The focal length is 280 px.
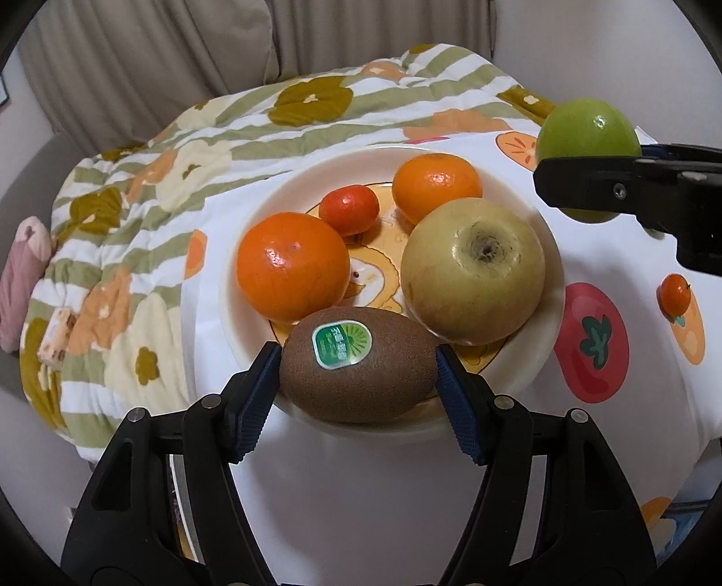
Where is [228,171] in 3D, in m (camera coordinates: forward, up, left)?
(0.575, 0.248, 0.310)

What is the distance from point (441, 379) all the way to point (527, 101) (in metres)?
0.93

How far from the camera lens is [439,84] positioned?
0.63m

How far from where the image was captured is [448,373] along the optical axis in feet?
0.29

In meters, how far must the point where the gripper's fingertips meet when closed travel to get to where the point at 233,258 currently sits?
0.09

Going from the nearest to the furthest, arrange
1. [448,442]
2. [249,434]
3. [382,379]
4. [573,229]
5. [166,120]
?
1. [249,434]
2. [382,379]
3. [448,442]
4. [573,229]
5. [166,120]

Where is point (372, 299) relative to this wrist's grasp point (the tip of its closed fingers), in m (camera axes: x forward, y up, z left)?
(0.031, 0.021, -0.008)

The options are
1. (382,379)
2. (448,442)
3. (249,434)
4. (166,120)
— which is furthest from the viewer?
(166,120)

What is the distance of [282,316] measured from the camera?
0.13 metres

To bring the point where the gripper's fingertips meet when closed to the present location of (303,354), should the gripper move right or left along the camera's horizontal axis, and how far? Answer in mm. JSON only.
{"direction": "left", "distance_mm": 19}

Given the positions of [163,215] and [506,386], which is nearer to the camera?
[506,386]

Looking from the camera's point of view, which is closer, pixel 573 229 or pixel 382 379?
pixel 382 379

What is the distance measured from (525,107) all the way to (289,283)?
910 mm

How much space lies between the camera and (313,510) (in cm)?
10.4

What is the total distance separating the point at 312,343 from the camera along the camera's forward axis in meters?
0.10

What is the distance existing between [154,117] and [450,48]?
1283 mm

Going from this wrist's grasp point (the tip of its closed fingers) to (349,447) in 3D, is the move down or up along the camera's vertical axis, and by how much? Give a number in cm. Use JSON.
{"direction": "down", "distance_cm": 5.2}

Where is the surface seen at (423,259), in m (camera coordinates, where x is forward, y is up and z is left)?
(0.112, 0.007, -0.026)

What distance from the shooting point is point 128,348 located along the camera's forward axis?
0.37 metres

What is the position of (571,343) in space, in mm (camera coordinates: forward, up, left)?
(133, -42, -132)

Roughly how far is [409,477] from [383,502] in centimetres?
1.9

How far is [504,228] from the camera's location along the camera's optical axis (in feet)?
0.34

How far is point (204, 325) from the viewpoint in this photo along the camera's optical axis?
0.17m

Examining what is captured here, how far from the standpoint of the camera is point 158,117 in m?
0.86

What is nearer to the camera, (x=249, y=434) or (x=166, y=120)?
(x=249, y=434)

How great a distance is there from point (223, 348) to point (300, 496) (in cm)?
10.1

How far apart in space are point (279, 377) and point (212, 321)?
0.318 feet
